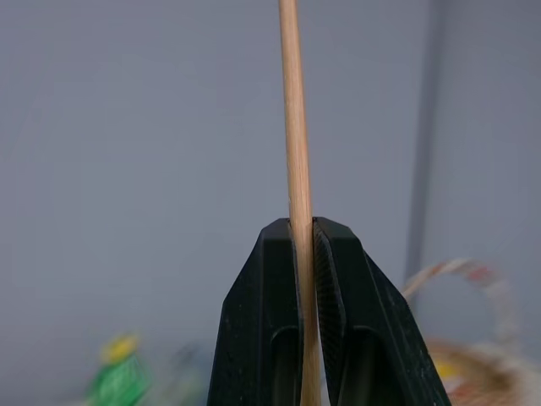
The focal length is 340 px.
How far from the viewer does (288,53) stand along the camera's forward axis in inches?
4.13

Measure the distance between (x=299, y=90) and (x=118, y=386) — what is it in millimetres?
406

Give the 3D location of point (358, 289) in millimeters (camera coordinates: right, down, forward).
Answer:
(18, 17, 66)

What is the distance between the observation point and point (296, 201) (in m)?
0.094

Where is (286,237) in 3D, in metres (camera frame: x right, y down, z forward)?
(0.004, 0.007, 0.078)

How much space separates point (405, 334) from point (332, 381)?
19 millimetres

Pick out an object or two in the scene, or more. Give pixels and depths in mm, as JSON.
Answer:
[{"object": "green bottle", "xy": [117, 381], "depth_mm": 377}]

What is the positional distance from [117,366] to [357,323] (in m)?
0.416

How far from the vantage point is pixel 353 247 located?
0.075 m

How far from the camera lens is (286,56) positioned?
0.105 meters

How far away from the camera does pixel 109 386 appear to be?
0.379m

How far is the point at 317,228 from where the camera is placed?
0.087 metres

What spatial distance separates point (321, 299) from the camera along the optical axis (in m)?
0.076

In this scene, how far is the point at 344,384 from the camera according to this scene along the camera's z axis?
64 millimetres
